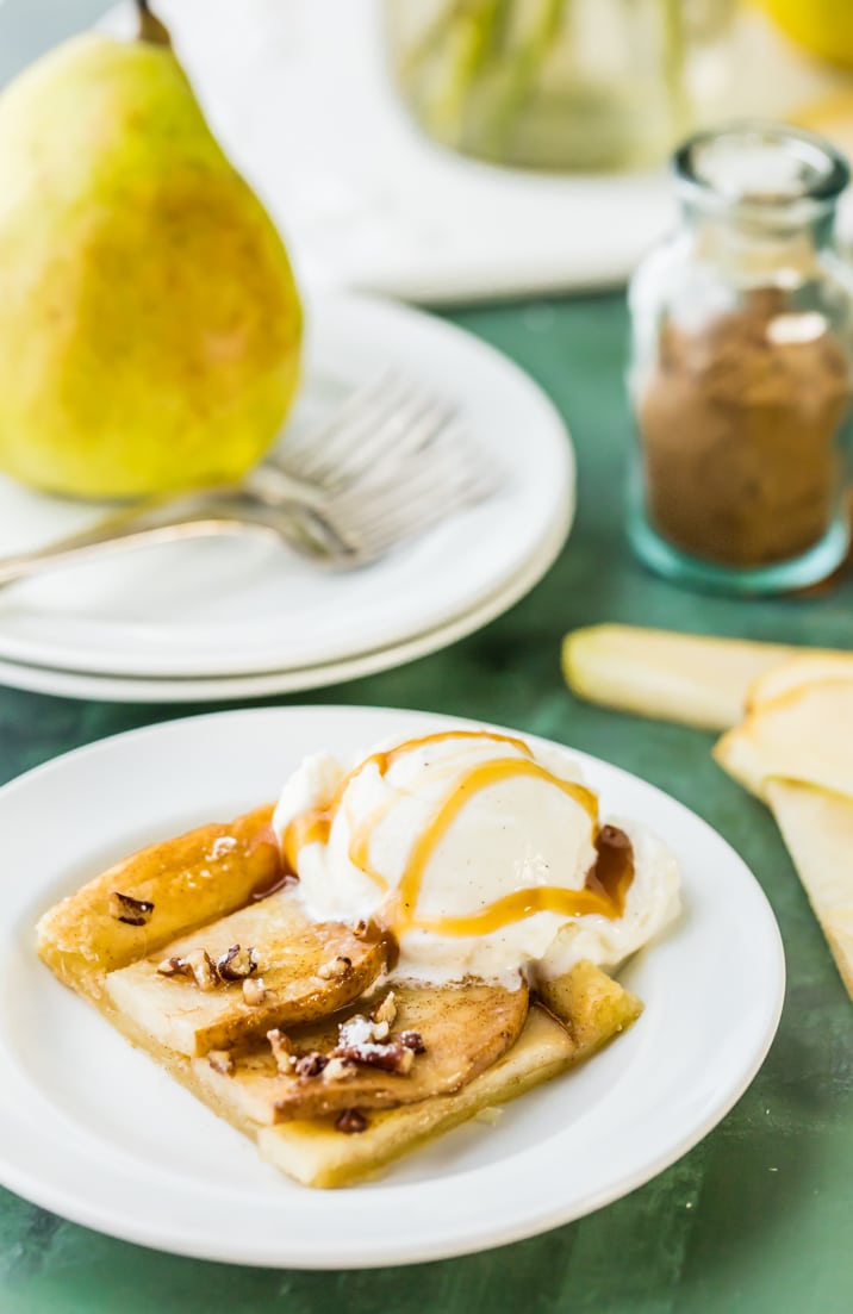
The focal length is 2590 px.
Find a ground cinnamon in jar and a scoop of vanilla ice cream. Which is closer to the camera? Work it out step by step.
Ground cinnamon in jar: at (742, 430), depth ≈ 63.6 cm
Scoop of vanilla ice cream: at (462, 853), depth ≈ 50.1 cm
Depths: 50.1 < 63.6
Closer: scoop of vanilla ice cream
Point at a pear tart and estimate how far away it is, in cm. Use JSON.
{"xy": [306, 1008], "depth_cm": 47.8}
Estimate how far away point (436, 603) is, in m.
0.60
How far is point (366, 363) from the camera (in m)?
0.72
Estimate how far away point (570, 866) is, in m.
0.51
